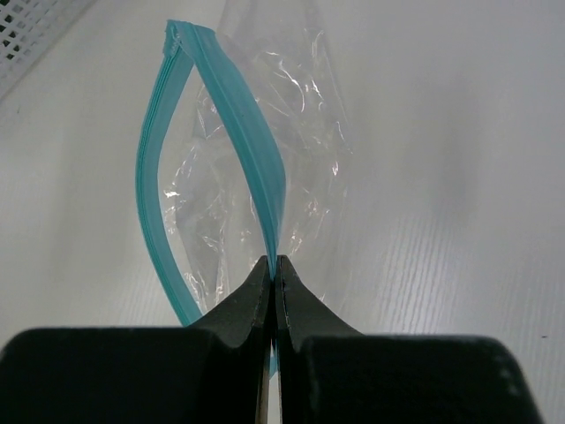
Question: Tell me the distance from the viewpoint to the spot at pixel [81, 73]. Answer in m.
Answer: The depth is 0.330 m.

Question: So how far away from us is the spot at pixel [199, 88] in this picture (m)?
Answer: Looks like 0.312 m.

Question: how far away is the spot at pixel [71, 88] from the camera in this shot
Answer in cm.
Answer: Maybe 33.1 cm.

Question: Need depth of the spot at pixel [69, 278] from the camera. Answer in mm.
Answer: About 324 mm from the camera.

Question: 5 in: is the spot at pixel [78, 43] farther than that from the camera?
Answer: yes

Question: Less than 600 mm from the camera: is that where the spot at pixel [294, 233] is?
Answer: yes

